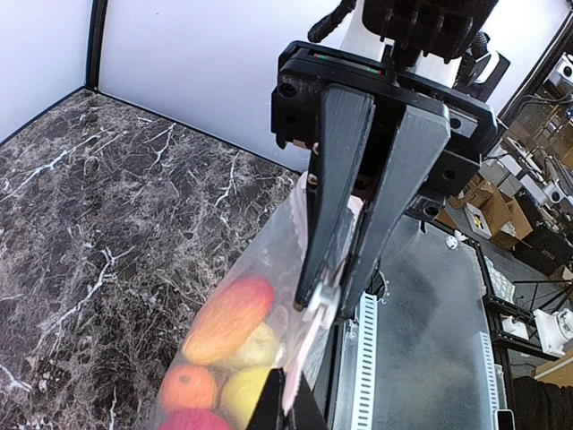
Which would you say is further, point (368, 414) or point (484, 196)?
point (484, 196)

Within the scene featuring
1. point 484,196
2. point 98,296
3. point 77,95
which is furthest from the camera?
point 484,196

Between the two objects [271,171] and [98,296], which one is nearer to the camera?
[98,296]

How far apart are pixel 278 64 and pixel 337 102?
0.126ft

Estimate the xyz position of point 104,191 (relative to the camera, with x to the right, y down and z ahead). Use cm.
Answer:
(-31.2, -4.5, 48.9)

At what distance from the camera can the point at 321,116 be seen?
0.104 m

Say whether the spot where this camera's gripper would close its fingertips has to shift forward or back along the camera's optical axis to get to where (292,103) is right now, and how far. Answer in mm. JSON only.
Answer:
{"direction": "forward", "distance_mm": 32}

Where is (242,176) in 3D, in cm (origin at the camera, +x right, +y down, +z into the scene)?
(-7.9, -8.6, 65.3)

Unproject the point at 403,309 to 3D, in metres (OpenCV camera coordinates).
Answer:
(0.252, 0.188, 0.569)

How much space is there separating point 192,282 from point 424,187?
0.388 m

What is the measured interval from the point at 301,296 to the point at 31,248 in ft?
1.546

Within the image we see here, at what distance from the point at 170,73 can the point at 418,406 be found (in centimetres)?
89.4

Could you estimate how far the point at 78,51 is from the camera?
59.2 cm

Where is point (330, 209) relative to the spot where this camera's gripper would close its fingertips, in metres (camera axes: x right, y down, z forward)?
(0.015, -0.056, 0.008)

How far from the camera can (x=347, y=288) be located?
0.094m

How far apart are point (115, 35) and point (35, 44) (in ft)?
0.756

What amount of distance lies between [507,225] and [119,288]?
3444 millimetres

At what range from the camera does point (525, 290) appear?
91.98 inches

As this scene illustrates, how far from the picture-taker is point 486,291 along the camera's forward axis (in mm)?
723

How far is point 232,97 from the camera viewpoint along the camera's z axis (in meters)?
0.697

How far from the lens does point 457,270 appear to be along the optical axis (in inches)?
28.94

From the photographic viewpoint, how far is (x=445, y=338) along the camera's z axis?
0.558m

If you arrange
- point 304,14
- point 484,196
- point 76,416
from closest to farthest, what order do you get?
point 76,416
point 304,14
point 484,196

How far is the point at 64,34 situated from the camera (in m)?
0.509

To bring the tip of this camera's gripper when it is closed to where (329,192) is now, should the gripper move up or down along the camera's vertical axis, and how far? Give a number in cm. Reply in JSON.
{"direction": "up", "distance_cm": 6.2}

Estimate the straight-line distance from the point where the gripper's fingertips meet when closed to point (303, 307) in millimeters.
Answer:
25

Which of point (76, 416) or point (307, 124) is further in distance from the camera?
point (76, 416)
